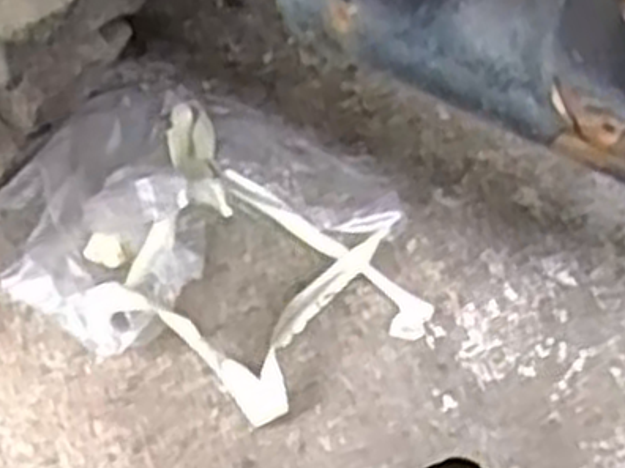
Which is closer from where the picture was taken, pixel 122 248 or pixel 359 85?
pixel 122 248

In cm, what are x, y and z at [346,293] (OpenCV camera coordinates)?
(2.1, 3.6, 72.5)

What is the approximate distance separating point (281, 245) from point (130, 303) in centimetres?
12.2

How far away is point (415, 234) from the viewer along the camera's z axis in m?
0.753

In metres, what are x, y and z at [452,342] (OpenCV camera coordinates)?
(0.084, 0.065, 0.716)

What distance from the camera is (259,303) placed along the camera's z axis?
0.734 meters

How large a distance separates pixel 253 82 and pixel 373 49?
0.514 meters

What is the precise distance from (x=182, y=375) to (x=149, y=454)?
5.0cm

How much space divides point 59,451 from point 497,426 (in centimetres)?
25.2

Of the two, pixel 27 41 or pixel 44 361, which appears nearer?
pixel 27 41

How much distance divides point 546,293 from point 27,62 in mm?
410

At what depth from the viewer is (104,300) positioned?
67.2 cm

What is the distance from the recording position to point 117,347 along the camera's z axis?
708mm

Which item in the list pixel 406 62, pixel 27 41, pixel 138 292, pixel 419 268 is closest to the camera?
pixel 406 62

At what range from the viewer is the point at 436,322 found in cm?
72.1

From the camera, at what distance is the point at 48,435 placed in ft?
2.268

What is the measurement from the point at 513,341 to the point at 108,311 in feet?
0.786

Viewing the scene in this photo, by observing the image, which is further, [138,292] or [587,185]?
[587,185]

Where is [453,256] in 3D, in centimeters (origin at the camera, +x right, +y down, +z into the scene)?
(8.8, 1.4, 74.7)

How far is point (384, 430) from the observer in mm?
694

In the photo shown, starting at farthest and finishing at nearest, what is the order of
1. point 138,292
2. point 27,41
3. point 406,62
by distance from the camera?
point 138,292 > point 27,41 > point 406,62

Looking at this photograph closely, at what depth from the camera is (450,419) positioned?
696 mm

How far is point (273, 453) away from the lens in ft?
2.248
